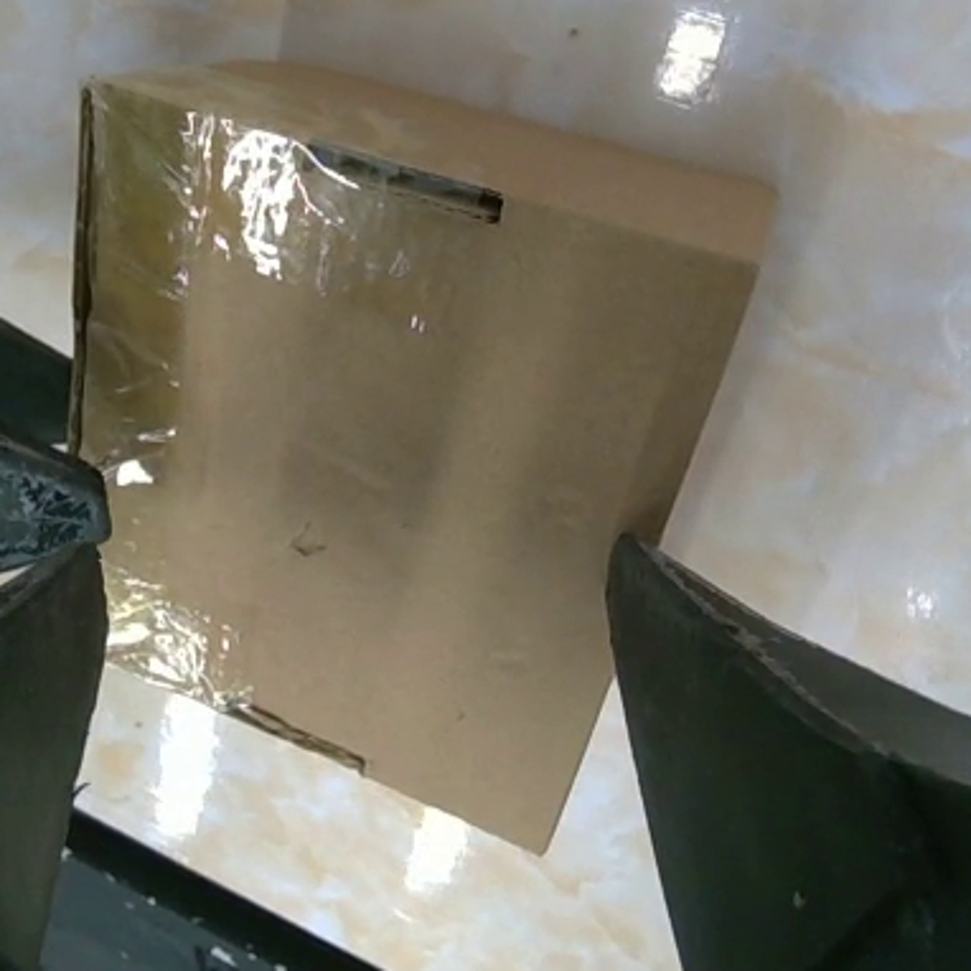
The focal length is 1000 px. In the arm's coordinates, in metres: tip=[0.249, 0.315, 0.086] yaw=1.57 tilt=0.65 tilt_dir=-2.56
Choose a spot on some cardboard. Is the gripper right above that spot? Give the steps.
Cardboard: pixel (402, 336)
Where the gripper would land: (398, 525)
Error right in the image ~ 0.001 m
Error up in the image ~ 0.031 m
Image right, in the arm's axes = (cos(yaw), sin(yaw)) = (cos(1.57), sin(1.57)) = (0.001, 1.000)
Image up, in the arm's axes = (-sin(yaw), cos(yaw)) = (-1.000, 0.001)
Move = error right * image right + error up * image up = 0.001 * (0.001, 1.000) + 0.031 * (-1.000, 0.001) = (-0.031, 0.001) m
New position = tip + move = (0.249, 0.315) + (-0.031, 0.001) = (0.218, 0.316) m
Length of the move = sqrt((-0.031)**2 + 0.001**2) = 0.031 m
Lined up (within 0.02 m)? 0.031 >= 0.02, so no
